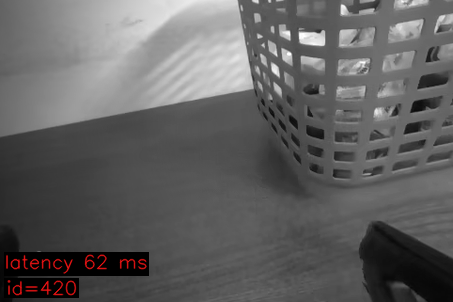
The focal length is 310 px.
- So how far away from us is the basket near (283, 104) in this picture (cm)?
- 32 cm.
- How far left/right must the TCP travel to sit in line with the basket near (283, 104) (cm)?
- 8 cm right.
